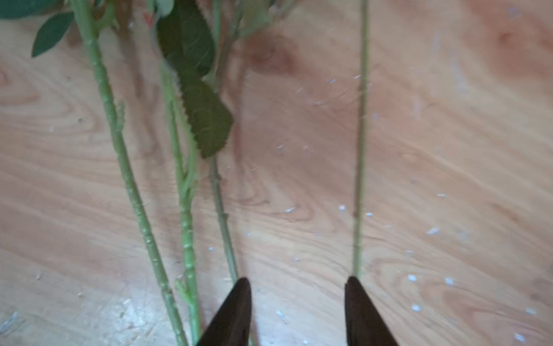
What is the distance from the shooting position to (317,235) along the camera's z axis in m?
0.161

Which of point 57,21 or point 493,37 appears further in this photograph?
point 493,37

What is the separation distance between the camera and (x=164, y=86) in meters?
0.151

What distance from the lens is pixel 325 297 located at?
0.163 m

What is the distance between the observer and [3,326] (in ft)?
0.497

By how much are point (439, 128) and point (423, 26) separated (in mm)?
68

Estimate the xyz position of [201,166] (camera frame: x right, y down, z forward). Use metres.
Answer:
(-0.044, -0.005, 0.155)

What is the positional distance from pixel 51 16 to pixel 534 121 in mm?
316

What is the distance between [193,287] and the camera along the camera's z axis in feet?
0.514

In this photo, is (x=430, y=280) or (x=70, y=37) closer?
(x=70, y=37)

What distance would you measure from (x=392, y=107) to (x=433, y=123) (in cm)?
3.1

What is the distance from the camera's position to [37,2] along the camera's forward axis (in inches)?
5.30

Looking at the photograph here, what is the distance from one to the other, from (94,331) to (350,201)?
0.161 meters

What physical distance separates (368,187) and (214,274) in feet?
0.350

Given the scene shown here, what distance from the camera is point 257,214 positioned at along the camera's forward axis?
15.8 cm

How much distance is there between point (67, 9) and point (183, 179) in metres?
0.108

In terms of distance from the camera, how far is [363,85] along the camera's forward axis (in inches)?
6.32

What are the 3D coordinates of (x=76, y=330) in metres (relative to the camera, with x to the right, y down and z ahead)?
(-0.108, 0.079, 0.154)

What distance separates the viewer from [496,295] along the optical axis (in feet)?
0.562

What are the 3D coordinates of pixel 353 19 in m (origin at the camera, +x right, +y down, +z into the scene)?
(0.053, -0.097, 0.159)
